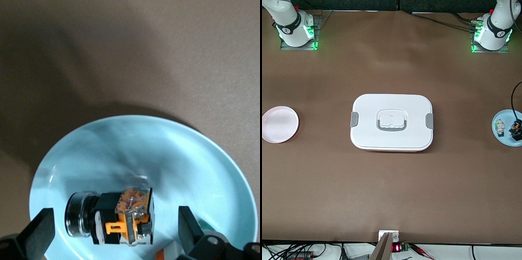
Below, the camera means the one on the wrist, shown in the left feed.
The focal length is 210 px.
how far to strafe and how far to raise or lower to aim at the orange clip at (124, 227)
-> Right: 0.006 meters, then down: 0.002 meters
